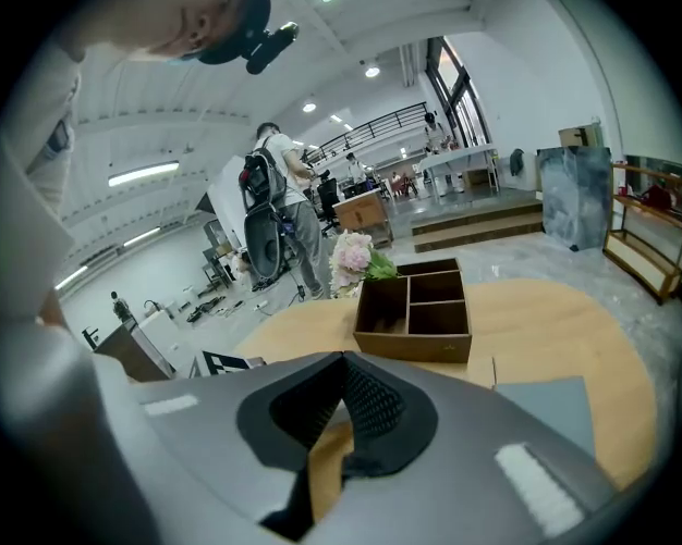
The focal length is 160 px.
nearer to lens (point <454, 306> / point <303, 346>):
point <454, 306>
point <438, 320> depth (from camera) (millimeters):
242
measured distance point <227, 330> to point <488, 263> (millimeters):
2677
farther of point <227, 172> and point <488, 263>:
point <227, 172>
